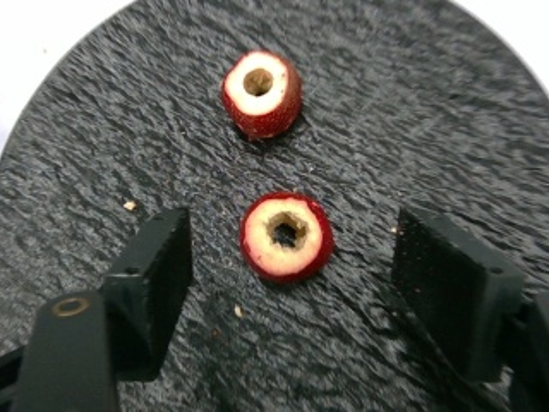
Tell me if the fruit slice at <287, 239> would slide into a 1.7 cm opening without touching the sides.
no
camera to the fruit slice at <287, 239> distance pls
Roughly 12.3 cm.
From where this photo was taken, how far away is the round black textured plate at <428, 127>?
It's 13.5 cm away.
